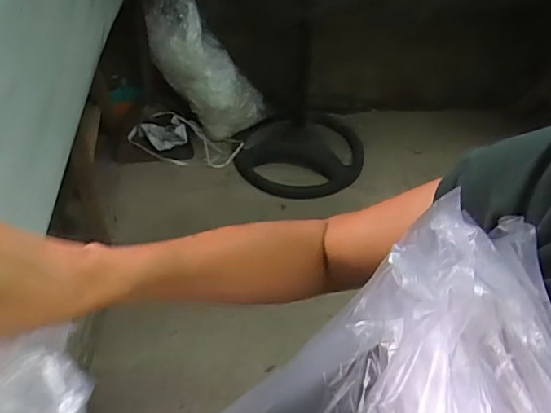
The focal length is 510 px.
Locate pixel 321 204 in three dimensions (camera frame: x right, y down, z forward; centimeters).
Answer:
(14.4, -0.8, 159.1)

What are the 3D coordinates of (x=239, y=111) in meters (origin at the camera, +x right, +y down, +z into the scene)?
(-0.118, -0.309, 1.644)

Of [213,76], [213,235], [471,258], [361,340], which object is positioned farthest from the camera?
[213,76]

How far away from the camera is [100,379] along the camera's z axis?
38.68 inches

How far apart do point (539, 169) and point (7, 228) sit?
10.60 inches

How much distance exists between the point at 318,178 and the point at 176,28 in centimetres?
63.2

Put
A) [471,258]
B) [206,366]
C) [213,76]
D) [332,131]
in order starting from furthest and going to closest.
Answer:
[332,131] > [213,76] > [206,366] > [471,258]

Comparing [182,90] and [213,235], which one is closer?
[213,235]

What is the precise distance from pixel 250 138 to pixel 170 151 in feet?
0.880

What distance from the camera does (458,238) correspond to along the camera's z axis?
0.734ft

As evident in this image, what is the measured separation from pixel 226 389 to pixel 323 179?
0.790 metres

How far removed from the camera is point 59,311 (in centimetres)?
25.8

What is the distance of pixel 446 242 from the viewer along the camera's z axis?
0.738 feet

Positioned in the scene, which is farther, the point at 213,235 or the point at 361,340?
the point at 213,235

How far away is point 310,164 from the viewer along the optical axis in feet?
5.390

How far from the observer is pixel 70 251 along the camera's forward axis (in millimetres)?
281

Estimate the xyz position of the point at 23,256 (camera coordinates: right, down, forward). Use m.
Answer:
(-0.126, 0.025, 0.250)

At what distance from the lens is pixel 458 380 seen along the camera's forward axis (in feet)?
0.667

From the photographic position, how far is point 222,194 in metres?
1.574

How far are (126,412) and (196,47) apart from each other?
1.036 metres

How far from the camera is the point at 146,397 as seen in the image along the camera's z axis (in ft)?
3.358

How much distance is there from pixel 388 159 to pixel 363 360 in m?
1.504

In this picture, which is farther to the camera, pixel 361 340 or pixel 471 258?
pixel 361 340
